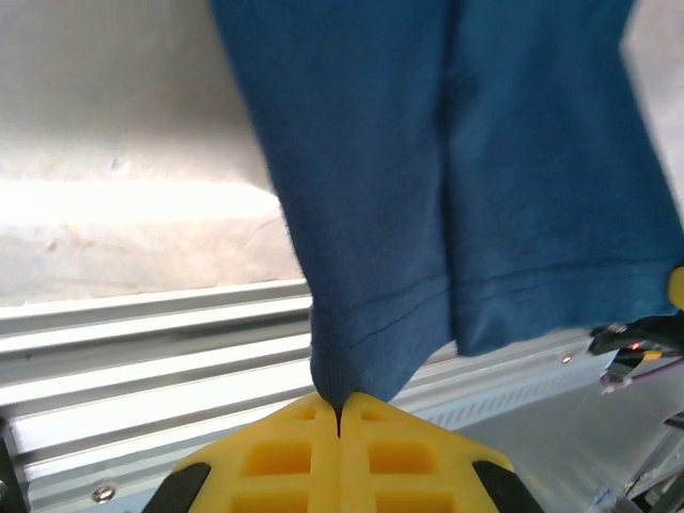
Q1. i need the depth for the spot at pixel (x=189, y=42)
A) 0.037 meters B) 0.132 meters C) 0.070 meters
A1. B)

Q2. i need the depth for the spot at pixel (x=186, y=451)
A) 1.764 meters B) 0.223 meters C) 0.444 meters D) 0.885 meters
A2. B)

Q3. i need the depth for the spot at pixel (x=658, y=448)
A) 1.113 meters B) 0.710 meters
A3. B)

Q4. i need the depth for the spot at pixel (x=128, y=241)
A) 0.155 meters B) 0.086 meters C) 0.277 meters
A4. A)

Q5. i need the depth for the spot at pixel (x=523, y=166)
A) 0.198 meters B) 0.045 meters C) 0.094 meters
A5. A)

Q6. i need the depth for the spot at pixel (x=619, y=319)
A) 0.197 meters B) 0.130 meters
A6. A)

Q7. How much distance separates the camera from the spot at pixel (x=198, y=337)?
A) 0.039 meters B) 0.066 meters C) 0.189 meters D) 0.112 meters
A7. C)

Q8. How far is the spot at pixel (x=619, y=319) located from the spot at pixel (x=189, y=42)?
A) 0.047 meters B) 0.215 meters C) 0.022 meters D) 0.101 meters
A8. B)

